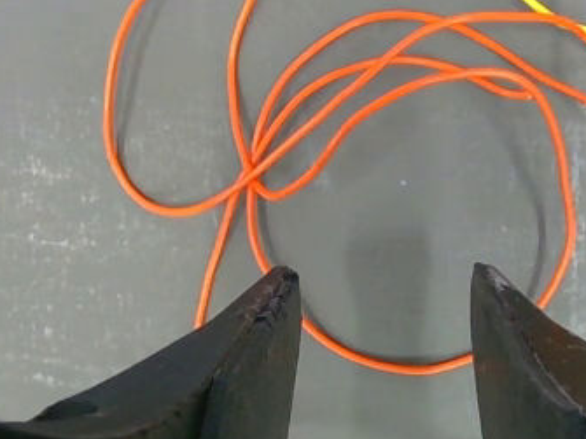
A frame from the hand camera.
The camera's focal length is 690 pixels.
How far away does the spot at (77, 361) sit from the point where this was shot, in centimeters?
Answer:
The spot at (77, 361) sits about 19.1 cm away.
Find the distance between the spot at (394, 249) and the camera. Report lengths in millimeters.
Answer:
Maybe 176 mm.
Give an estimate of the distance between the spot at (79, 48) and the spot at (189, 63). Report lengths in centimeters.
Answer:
Around 2.9 cm, point to point.
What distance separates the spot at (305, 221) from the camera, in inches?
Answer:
The spot at (305, 221) sits about 7.0 in away.
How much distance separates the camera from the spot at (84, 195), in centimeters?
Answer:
Roughly 18.5 cm.
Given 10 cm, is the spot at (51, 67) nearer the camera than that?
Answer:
no
